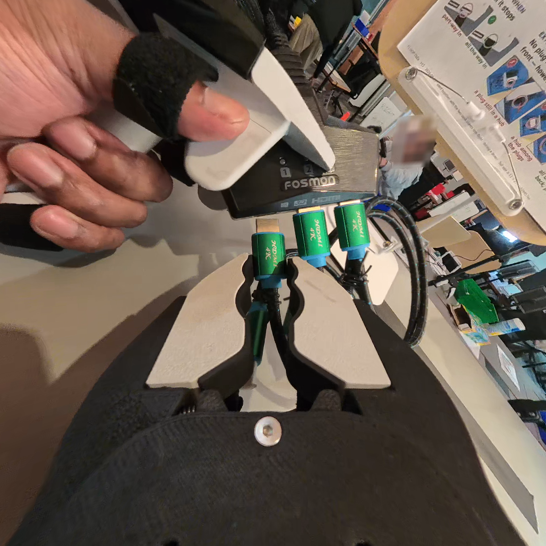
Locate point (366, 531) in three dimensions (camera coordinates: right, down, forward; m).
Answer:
(0.015, 0.042, 0.038)

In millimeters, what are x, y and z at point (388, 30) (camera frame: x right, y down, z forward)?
(138, -291, 275)

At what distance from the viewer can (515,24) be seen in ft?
0.75

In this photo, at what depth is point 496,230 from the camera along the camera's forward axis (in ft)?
10.21

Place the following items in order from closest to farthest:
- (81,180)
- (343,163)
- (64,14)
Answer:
(64,14) → (81,180) → (343,163)

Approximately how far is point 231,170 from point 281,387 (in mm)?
152

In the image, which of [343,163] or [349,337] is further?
[343,163]

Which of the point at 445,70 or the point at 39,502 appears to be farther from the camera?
the point at 445,70

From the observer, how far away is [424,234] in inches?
59.38

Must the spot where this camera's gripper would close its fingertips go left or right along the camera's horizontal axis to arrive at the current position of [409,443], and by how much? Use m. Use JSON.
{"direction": "right", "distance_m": 0.029}

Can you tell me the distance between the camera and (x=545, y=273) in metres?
3.13

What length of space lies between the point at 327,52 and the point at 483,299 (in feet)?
11.22

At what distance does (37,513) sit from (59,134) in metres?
0.12

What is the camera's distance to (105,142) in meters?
0.10

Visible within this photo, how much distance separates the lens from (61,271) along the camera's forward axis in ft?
0.42

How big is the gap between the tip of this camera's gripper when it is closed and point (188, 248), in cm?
7.5

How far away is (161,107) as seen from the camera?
0.08 m

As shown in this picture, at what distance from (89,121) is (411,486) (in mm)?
153

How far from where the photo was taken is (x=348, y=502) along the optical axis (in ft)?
0.13

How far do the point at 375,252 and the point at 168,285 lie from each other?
0.32m

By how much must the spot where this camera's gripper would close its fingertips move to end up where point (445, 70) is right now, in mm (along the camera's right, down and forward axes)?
(198, -223, 117)

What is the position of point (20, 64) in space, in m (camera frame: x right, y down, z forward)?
(-0.076, -0.063, 0.069)

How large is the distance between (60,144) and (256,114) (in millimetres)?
80

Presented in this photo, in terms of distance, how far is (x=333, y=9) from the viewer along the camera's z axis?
264.1 centimetres

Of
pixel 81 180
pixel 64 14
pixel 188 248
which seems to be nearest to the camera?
pixel 64 14

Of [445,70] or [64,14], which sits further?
[445,70]

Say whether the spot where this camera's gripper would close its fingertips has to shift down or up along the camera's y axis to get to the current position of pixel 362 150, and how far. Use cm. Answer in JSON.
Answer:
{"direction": "up", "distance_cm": 6.1}
